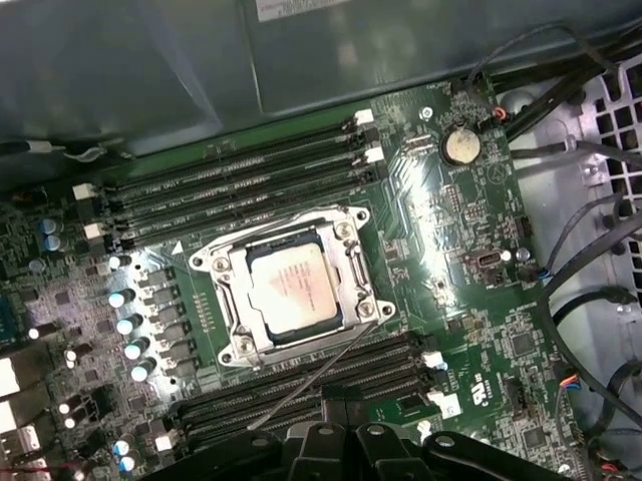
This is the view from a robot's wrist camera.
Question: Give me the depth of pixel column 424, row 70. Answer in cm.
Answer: Pixel column 424, row 70 sits about 20.9 cm away.

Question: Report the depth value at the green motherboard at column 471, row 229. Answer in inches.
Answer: Approximately 9.1 in.

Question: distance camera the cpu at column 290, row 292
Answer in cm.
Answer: Approximately 21.5 cm.

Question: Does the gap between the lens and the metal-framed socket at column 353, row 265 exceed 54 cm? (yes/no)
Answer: No.

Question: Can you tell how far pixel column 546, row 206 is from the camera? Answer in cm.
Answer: It's 25.1 cm away.

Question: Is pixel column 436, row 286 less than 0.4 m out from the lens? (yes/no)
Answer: Yes.

